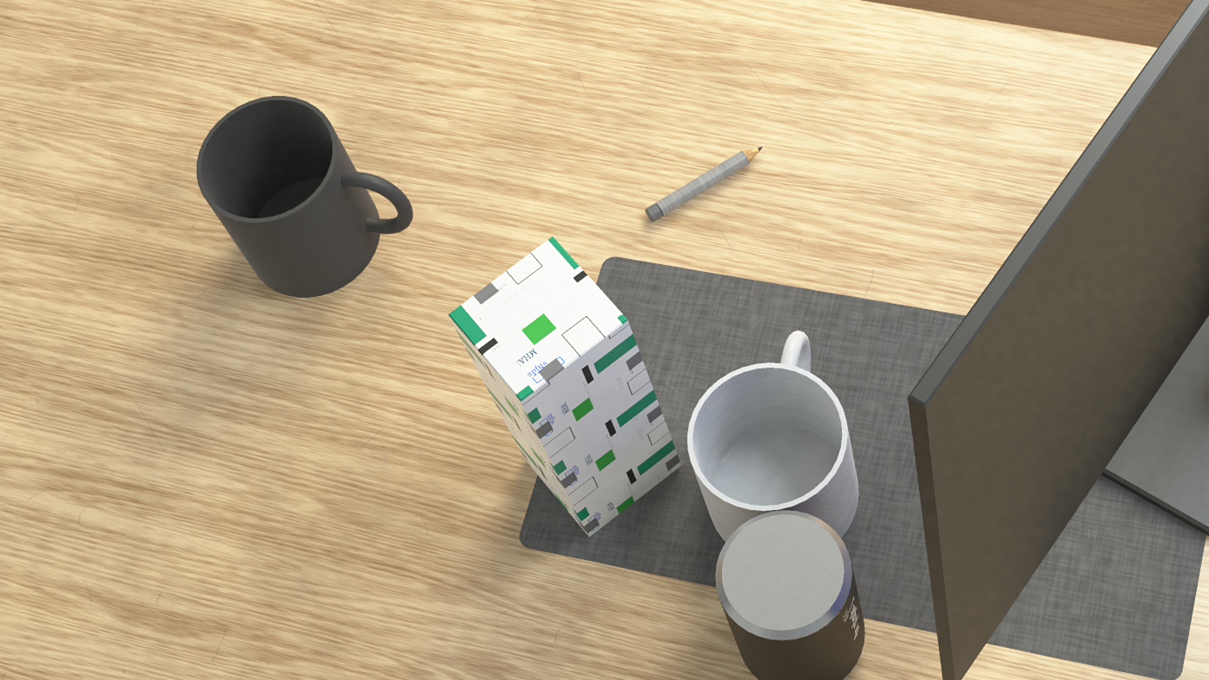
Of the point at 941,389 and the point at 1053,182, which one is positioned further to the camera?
the point at 1053,182

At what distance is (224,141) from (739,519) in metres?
0.419

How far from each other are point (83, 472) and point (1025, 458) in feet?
2.187

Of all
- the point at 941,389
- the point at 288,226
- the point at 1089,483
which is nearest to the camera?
the point at 941,389

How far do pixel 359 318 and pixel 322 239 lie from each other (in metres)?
0.067

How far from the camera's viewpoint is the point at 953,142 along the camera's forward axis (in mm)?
1413

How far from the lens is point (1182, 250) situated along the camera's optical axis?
1068 mm

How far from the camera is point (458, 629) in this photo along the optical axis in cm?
132.7

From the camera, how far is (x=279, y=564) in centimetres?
136.6

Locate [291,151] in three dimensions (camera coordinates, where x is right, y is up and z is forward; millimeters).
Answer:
(-205, 124, 1449)

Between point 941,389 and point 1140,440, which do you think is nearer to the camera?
point 941,389

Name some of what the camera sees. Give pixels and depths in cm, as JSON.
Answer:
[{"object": "can", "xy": [791, 598], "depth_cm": 118.3}, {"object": "box", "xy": [568, 384], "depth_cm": 117.9}]

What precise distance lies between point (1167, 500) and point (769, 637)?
0.264m

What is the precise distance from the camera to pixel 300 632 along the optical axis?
1344mm

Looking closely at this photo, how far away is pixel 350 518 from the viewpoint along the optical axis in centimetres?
137.2

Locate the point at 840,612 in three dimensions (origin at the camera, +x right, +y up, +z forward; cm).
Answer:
(12.6, -14.6, 118.3)

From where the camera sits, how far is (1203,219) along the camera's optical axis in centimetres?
107.2

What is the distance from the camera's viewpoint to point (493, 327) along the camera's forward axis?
1181mm
